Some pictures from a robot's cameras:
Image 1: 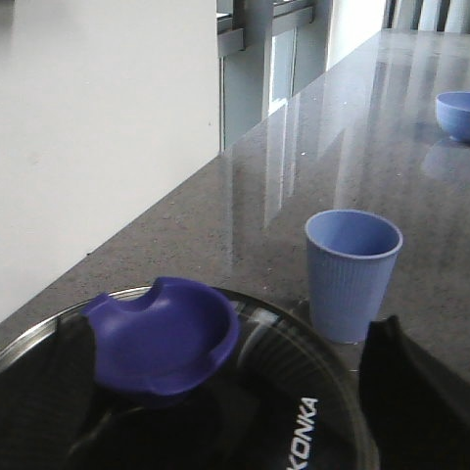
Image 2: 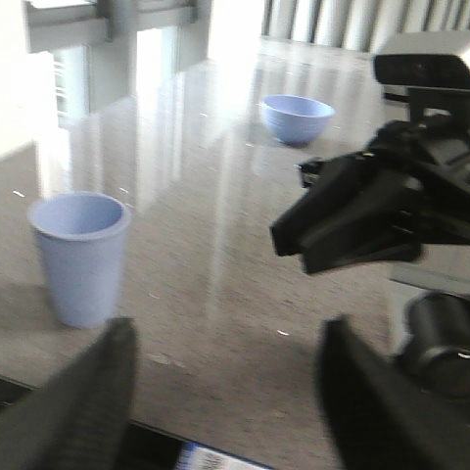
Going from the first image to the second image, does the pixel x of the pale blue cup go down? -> Yes
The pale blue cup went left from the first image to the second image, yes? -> Yes
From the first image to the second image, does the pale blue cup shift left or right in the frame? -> Left
